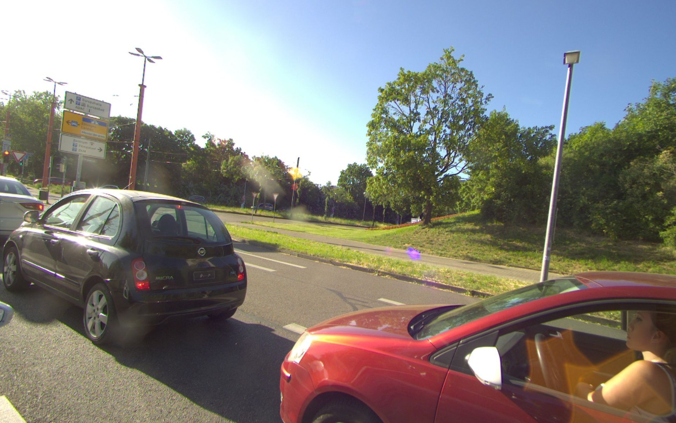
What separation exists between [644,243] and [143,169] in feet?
227

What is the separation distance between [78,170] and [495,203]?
67.5 m

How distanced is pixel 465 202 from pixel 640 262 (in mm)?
37004

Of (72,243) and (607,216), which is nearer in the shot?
(72,243)

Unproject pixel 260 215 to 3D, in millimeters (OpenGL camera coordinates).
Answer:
(-10644, 662, -46457)

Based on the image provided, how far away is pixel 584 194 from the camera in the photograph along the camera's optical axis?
18.4m

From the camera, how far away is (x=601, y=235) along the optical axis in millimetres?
17160

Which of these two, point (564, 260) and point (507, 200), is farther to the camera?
point (507, 200)

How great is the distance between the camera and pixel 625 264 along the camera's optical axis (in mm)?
14292

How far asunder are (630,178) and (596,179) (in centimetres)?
206

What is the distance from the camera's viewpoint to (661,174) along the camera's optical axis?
16.5 m

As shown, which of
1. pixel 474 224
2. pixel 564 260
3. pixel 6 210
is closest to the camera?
pixel 6 210

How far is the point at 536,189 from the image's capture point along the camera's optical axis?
19.8m

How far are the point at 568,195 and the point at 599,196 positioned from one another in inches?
57.7

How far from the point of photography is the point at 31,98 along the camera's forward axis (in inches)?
2682

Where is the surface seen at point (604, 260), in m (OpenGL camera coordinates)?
(11.30, -1.63, -14.82)

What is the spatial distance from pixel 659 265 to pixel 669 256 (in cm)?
95

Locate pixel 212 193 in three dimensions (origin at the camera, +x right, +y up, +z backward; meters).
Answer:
(-26.80, 5.50, -73.02)

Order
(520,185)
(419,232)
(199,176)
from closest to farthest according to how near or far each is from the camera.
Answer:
(520,185) → (419,232) → (199,176)

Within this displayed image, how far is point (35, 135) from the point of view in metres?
66.5

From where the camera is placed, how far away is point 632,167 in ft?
60.4

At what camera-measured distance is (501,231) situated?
1994 cm

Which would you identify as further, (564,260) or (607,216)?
(607,216)
